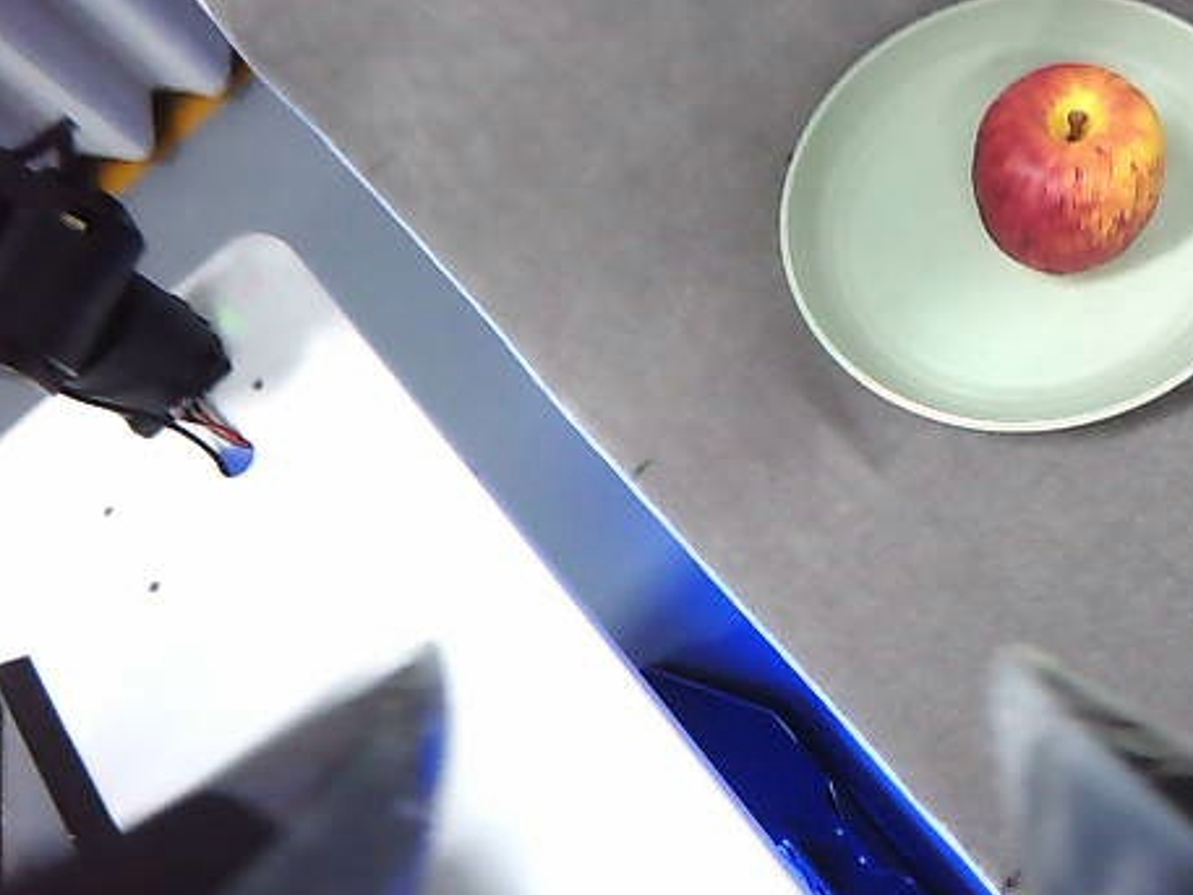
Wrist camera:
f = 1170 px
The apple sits 42.8 cm from the camera.
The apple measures 6.7 cm across.
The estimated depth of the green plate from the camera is 48.4 cm.
